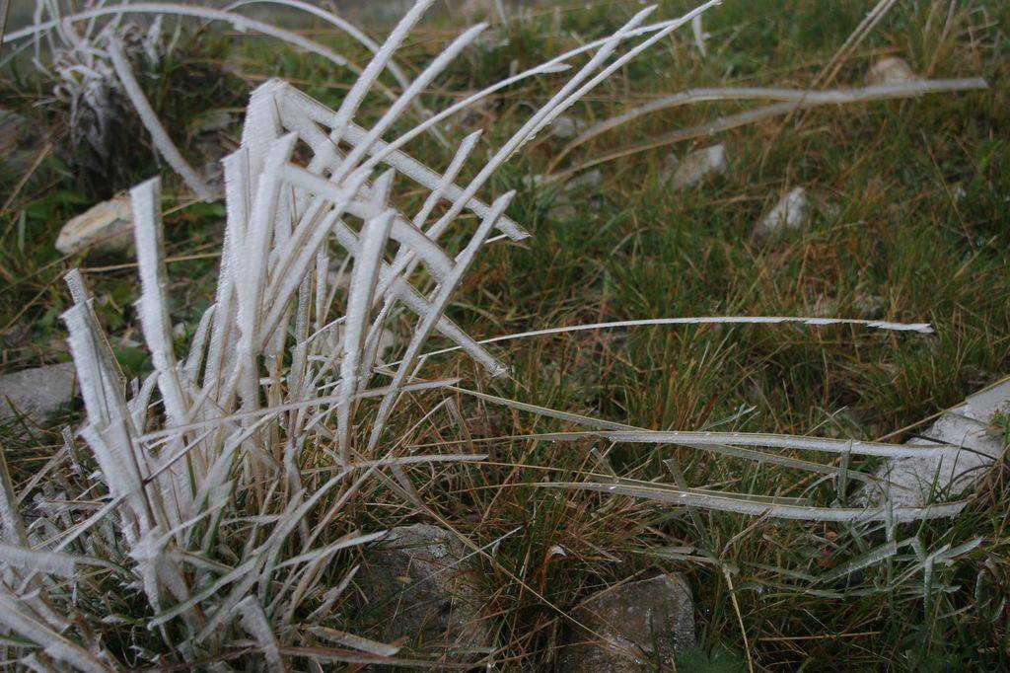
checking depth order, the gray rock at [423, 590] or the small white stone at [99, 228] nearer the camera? gray rock
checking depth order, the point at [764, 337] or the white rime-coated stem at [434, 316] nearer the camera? white rime-coated stem at [434, 316]
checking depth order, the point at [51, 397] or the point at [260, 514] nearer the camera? point at [260, 514]
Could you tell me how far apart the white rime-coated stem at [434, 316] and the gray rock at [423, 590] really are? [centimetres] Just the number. 24.3
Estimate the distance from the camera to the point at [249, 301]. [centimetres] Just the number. 96.8
